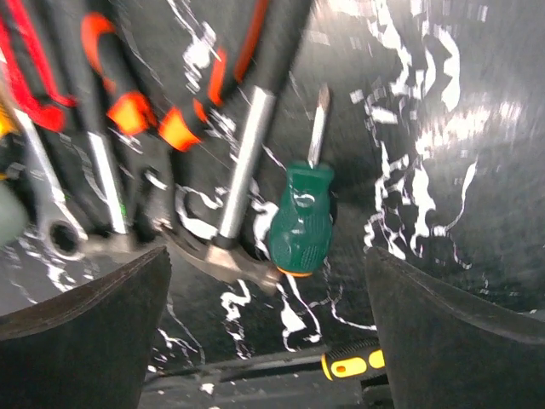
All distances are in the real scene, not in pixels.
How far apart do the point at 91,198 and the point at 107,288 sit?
6.81 inches

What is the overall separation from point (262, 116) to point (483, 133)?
0.112 meters

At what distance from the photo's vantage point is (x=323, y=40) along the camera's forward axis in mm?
182

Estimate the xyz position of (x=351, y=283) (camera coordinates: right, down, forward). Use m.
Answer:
(0.049, 0.049, 0.229)

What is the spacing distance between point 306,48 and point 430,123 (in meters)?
0.073

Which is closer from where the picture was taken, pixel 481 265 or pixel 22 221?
pixel 481 265

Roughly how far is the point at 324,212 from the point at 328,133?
43mm

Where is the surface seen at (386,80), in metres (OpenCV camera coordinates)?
(0.056, -0.061, 0.182)

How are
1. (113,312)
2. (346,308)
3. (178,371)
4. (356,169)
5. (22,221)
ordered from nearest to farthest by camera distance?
(113,312)
(356,169)
(346,308)
(22,221)
(178,371)

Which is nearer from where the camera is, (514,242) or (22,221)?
(514,242)

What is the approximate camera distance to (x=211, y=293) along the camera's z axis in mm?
257

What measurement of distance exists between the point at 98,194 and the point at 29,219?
6.6 cm

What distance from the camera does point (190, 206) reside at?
234 mm

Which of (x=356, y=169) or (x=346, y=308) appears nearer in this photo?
(x=356, y=169)

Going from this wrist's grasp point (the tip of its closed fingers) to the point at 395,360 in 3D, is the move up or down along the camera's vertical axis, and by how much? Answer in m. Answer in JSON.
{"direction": "down", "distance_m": 0.028}

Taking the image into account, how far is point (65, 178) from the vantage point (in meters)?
0.248

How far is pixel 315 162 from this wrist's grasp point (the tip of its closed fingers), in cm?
7.6

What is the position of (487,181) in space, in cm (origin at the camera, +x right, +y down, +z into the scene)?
(11.1, -1.2, 18.9)

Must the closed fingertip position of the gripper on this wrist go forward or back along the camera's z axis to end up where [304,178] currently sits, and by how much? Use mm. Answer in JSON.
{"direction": "forward", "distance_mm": 41}

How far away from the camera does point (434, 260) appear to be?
0.694 ft

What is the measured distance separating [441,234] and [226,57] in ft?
0.498

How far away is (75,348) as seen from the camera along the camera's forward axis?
0.248 feet

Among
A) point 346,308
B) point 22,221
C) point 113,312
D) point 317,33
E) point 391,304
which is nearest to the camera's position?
point 113,312

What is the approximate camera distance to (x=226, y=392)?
0.290 metres

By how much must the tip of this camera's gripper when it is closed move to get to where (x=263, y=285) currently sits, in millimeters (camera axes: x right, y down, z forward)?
(3, 30, 75)

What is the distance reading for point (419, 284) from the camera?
0.102m

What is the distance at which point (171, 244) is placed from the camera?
9.77 inches
